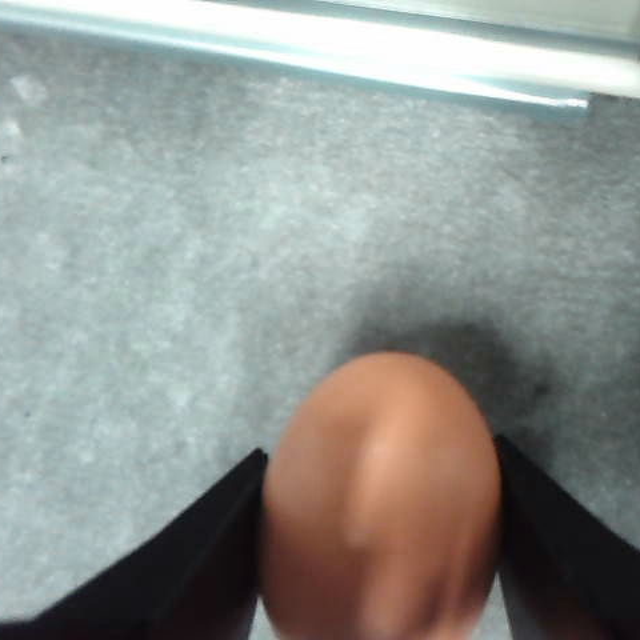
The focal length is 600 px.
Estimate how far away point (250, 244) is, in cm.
14.0
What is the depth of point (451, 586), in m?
0.088
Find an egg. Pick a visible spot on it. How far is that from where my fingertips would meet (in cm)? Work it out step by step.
Where the fingertips would meet: pixel (380, 462), depth: about 12.3 cm
Egg: pixel (382, 492), depth: about 8.9 cm
Forward = object depth - fingertip depth = 8.9 - 12.3 = -3.4 cm
Right of the fingertips: about 0.0 cm
Down from the fingertips: about -0.4 cm
Straight-line distance = sqrt(forward^2 + right^2 + down^2) = sqrt((-3.4)^2 + 0.0^2 + (-0.4)^2) = 3.4 cm
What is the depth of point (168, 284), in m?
0.144
